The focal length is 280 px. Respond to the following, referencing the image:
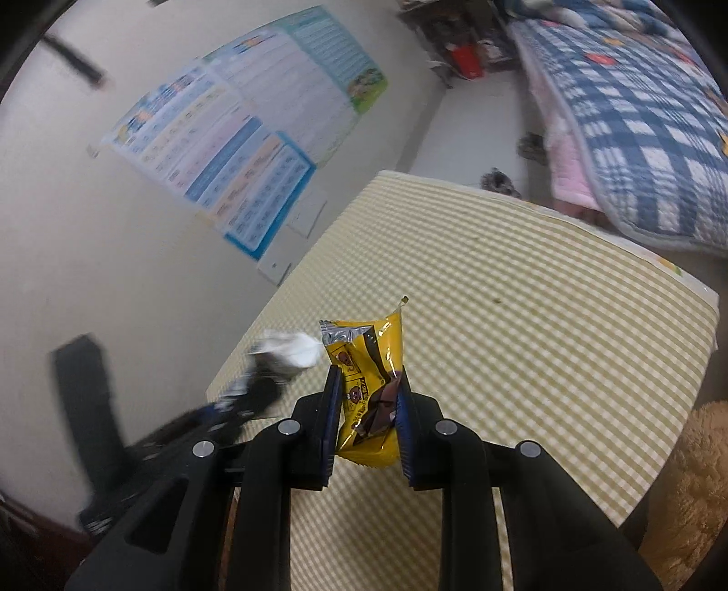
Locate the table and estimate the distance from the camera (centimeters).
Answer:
(523,296), 23.8 centimeters

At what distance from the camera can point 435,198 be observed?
0.37 meters

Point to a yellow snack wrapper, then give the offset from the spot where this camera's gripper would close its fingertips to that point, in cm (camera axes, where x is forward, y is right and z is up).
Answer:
(369, 382), offset (-1.7, 0.1, 0.5)

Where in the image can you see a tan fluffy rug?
(691, 478)

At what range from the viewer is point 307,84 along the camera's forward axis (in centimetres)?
77.5

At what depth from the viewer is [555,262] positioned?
0.23 metres

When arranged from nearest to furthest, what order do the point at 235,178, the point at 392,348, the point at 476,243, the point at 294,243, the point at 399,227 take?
the point at 392,348 → the point at 476,243 → the point at 399,227 → the point at 235,178 → the point at 294,243

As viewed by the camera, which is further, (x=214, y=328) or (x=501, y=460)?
(x=214, y=328)

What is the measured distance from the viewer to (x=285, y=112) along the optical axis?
28.94 inches

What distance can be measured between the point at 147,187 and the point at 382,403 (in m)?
0.73

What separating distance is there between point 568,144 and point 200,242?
0.78 meters

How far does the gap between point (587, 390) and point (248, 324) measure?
0.78 metres

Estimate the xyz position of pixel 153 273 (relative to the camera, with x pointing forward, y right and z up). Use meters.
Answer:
(0.530, -0.508, 0.079)

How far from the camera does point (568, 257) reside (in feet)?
0.73

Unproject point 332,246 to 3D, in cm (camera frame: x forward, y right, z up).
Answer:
(45.8, -5.4, 10.1)

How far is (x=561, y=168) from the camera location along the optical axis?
0.26 m

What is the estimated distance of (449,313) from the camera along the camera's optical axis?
27.9 cm

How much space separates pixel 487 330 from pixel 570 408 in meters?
0.11

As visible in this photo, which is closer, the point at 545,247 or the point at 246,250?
the point at 545,247

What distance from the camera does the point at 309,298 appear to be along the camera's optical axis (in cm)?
42.4
